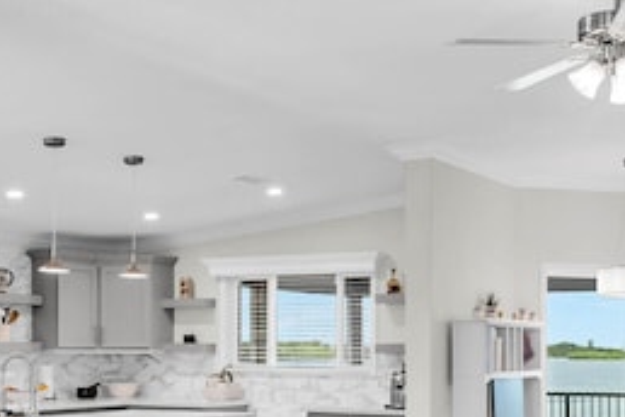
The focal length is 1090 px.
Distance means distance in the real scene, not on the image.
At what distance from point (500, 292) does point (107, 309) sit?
3.78m

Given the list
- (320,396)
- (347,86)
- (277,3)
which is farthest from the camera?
(320,396)

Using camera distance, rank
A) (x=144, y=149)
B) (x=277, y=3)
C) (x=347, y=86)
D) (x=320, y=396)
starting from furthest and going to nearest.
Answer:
(x=320, y=396) → (x=144, y=149) → (x=347, y=86) → (x=277, y=3)

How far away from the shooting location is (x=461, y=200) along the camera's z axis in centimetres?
729

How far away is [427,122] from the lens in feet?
20.6

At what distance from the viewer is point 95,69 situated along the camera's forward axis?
5.31 metres

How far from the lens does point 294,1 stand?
4.25 meters

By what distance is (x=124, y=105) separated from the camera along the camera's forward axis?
6.00m

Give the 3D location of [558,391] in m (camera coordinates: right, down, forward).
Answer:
(2.01, 1.49, 8.68)

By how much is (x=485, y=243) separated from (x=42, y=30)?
3.82 m

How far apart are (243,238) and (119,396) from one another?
182 centimetres

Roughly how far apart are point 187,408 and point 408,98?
14.8 feet

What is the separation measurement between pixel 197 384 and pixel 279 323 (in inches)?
41.1

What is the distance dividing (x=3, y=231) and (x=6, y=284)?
1.47 feet

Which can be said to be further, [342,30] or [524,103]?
[524,103]

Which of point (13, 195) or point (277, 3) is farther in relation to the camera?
point (13, 195)

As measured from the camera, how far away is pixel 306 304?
30.5 feet

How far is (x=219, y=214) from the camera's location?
367 inches

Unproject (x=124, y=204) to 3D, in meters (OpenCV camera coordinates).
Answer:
(-1.46, -0.02, 8.68)

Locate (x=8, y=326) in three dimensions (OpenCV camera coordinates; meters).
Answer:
(-2.53, 1.00, 9.27)

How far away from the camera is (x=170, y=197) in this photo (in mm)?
8507

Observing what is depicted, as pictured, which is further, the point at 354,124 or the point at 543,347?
the point at 543,347

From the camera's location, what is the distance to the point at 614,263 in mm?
8190
